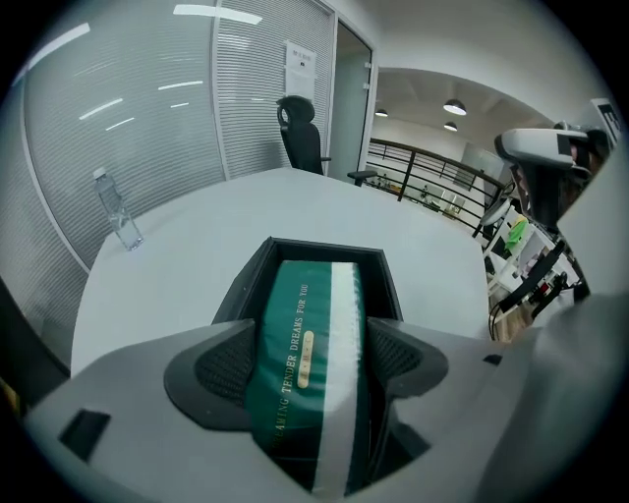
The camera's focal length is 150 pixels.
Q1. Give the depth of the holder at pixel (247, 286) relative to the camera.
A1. Roughly 11 centimeters.

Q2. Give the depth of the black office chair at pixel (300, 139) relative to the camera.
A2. Roughly 73 centimeters.

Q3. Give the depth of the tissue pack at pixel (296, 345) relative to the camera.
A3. Roughly 7 centimeters.

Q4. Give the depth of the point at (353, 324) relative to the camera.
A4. Roughly 8 centimeters.

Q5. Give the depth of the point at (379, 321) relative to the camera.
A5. Roughly 8 centimeters.

